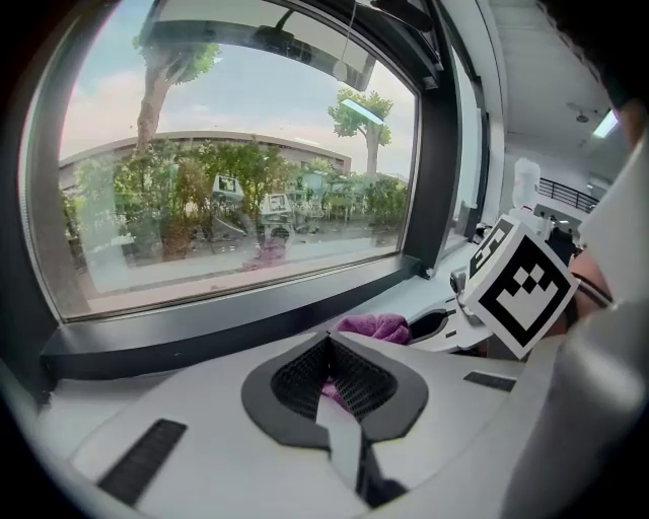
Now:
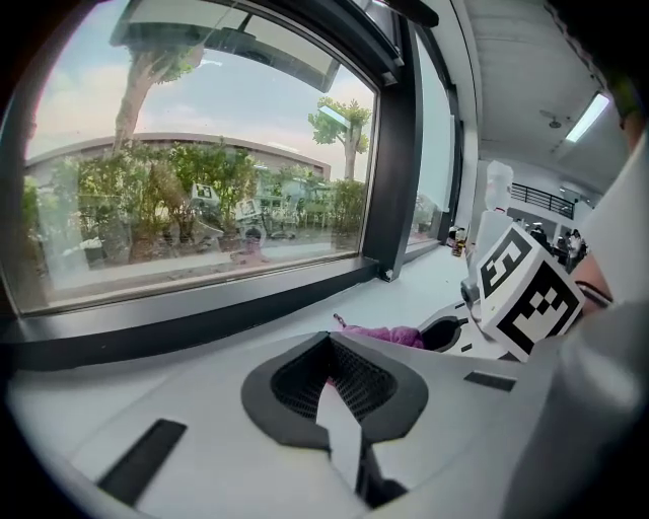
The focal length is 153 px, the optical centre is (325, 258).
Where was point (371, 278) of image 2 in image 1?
[411, 276]
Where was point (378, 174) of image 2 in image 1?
[421, 175]
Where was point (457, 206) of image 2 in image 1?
[484, 202]
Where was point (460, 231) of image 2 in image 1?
[488, 229]
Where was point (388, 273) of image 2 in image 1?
[428, 271]
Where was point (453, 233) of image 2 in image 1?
[480, 230]
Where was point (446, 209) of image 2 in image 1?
[474, 205]
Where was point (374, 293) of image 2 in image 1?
[418, 289]
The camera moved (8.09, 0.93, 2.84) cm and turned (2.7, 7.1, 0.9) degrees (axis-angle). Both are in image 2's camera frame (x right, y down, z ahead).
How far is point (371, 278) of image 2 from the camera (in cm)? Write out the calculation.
In image 1: (411, 276)
Lens distortion: too large to triangulate
Depth ≈ 43.5 cm
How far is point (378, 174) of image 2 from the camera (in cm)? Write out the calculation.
In image 1: (421, 175)
Lens distortion: too large to triangulate
Depth ≈ 40.6 cm
